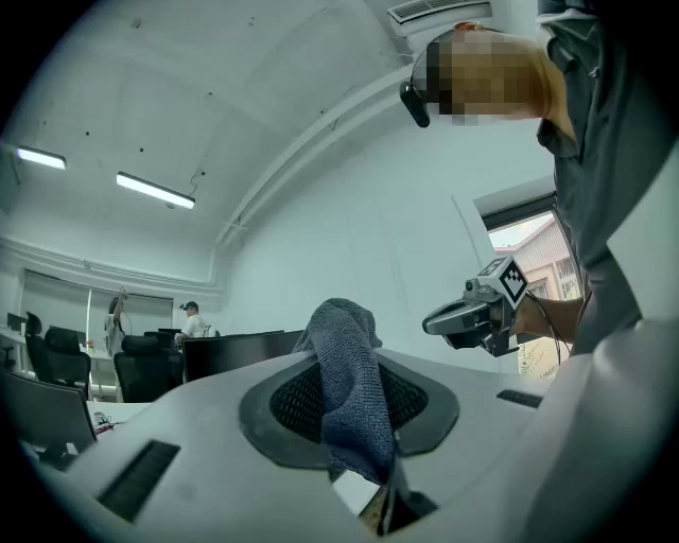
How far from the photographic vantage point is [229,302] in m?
2.81

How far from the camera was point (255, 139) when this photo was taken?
61.82 inches

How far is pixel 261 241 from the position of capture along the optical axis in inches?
91.09

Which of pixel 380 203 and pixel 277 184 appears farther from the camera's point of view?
pixel 277 184

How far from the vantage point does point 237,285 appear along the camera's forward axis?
2675mm

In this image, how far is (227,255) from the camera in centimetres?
307.8

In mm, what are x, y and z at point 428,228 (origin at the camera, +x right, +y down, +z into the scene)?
(567, -274, 958)

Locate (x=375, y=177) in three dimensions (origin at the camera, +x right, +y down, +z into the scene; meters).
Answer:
(0.291, -0.806, 1.263)

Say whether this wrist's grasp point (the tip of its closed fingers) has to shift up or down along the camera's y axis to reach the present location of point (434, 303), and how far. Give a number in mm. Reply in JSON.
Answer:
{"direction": "down", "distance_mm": 148}

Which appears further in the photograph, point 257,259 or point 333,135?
point 257,259

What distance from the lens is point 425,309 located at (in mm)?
897

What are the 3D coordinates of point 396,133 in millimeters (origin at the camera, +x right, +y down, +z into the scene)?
(516, -1296, 1192)

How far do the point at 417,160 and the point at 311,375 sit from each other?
1.47 metres

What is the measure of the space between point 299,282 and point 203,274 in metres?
2.41

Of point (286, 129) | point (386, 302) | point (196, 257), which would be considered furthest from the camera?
point (196, 257)

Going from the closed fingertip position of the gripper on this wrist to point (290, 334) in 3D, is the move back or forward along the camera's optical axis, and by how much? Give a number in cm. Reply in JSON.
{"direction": "forward", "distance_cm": 62.7}

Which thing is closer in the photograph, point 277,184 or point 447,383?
point 447,383

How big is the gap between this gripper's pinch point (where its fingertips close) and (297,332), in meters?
0.75

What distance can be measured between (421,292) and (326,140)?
166.2cm

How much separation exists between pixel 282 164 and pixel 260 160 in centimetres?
66.2

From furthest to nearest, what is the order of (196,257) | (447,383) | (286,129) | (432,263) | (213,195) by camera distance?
(196,257) → (213,195) → (286,129) → (432,263) → (447,383)

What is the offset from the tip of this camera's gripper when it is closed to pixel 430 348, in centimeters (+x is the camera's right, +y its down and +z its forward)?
(52.4, 41.7, 72.3)

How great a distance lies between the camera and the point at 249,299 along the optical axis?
7.557 feet

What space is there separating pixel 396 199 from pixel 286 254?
1.34 metres

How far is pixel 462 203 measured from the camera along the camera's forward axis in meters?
0.83

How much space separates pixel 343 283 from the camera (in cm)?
130.9

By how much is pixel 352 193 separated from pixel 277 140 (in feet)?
4.53
